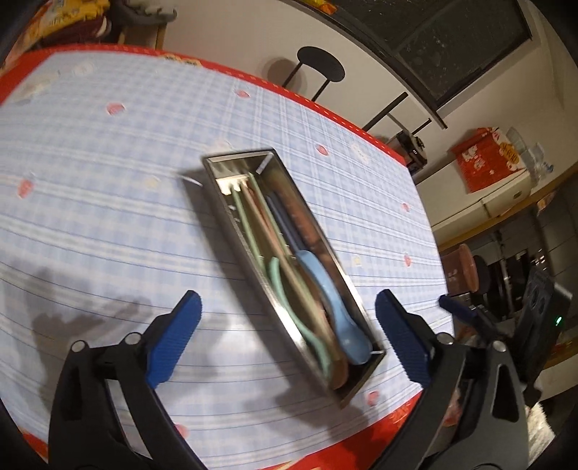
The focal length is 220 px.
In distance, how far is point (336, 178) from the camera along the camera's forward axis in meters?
0.364

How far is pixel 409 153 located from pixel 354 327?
1.245 metres

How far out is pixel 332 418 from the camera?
184 mm

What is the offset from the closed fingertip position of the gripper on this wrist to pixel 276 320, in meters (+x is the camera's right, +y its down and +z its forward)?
(-0.011, 0.047, 0.064)

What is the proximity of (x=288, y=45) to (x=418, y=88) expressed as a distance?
0.970m

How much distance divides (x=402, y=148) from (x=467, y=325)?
1229mm

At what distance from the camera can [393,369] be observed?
0.259 metres

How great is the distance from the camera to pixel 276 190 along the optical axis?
0.818ft

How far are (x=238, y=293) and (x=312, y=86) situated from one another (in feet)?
4.033

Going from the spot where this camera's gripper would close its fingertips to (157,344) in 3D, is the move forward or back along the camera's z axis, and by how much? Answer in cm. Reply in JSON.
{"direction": "back", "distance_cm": 6.5}

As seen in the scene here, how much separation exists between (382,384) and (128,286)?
32.7cm

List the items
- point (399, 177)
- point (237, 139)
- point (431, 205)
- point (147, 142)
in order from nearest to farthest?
1. point (147, 142)
2. point (237, 139)
3. point (399, 177)
4. point (431, 205)

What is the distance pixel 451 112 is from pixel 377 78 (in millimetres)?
722

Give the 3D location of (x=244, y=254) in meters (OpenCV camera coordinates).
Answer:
(-0.038, 0.019, 0.188)

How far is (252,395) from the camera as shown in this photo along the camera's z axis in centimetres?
16.1

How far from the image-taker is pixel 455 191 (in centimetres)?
140.5

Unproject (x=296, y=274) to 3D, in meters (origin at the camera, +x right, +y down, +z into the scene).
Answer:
(0.007, 0.043, 0.221)

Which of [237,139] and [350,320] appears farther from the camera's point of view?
[237,139]

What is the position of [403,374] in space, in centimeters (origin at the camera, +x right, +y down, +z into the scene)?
(18.2, 22.6, 26.5)

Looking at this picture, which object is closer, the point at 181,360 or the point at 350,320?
the point at 181,360

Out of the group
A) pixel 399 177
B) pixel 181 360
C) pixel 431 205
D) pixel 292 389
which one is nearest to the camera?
pixel 181 360

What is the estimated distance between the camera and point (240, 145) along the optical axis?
0.914 ft

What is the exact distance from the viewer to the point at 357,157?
0.443 meters

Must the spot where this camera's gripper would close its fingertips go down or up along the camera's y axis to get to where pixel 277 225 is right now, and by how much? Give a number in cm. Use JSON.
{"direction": "up", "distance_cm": 4.3}

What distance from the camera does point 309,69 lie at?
945 mm

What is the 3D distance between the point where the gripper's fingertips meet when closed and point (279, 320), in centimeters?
6.9
